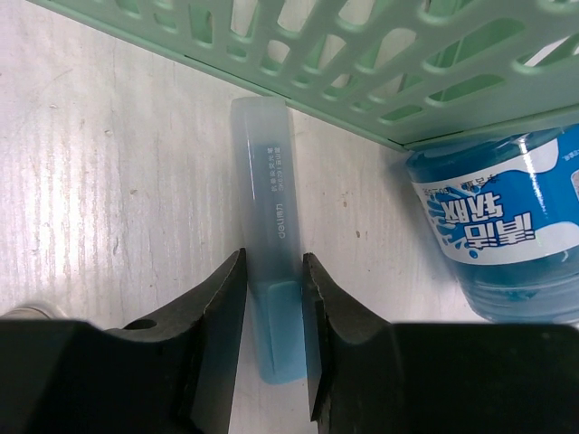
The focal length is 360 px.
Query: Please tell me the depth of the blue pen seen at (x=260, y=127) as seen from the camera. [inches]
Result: 5.4 inches.
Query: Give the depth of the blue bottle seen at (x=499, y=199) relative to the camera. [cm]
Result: 11.3 centimetres.
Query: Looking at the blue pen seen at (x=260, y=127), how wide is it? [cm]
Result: 2.2 centimetres.
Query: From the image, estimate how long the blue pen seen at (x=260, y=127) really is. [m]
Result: 0.115 metres.
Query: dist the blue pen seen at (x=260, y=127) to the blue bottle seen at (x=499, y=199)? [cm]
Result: 8.8 centimetres.
